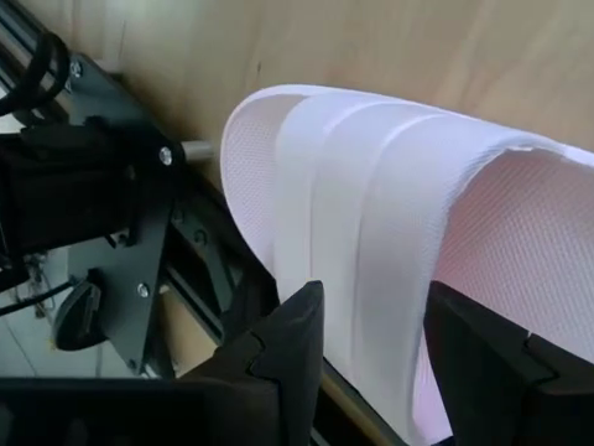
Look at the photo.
Query: Can you tell how far the ribbed strap at (374, 248) is from the camera?
A. 10 cm B. 7 cm
Result: A
Query: How far away does pixel (251, 214) sit from the point where this was shot?
A. 17 cm B. 12 cm
Result: A
Query: Which has more distance from the camera: pixel (219, 224) or pixel (57, 69)?
A. pixel (57, 69) B. pixel (219, 224)
Result: A
Query: How far away from the viewer does pixel (209, 175) sit?
A. 22 cm B. 12 cm
Result: A
Query: Work out how far pixel (394, 262) is from the camera's viewpoint.
A. 17 cm B. 10 cm
Result: B
Query: I want to know how far pixel (125, 264) is from the camera.
A. 28 cm B. 52 cm C. 15 cm D. 96 cm
Result: A
Query: please estimate depth for pixel (468, 180)
A. 13 cm B. 9 cm
Result: B
